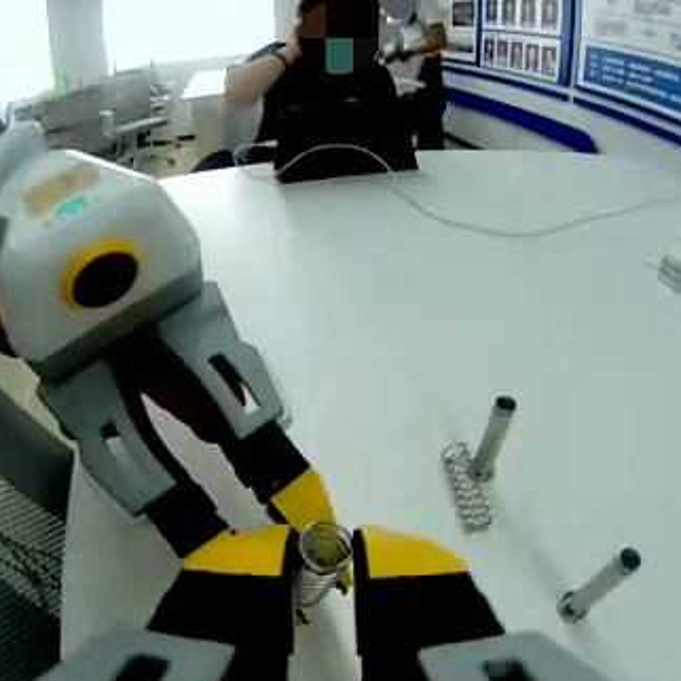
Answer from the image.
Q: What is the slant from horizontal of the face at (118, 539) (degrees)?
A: 0
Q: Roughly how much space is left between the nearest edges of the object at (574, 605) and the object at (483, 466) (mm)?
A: 84
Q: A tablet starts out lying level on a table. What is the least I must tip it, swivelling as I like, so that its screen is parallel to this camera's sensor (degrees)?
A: 52
